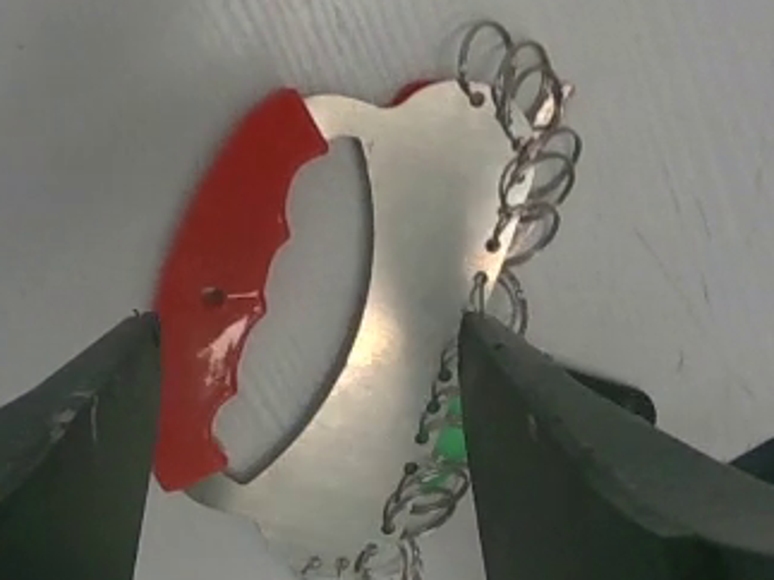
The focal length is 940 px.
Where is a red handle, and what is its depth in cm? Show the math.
Position in the image: (209, 298)
Edge pixels: (158, 481), (282, 92)
Apparent size = sqrt((282 - 158)^2 + (481 - 92)^2) = 408 px
Actual size: about 11.3 cm
Depth = focal length * actual size / apparent size = 940 * 11.3 / 408 = 26.0 cm
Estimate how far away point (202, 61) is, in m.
0.241
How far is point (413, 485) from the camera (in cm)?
27.7
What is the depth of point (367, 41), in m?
0.247
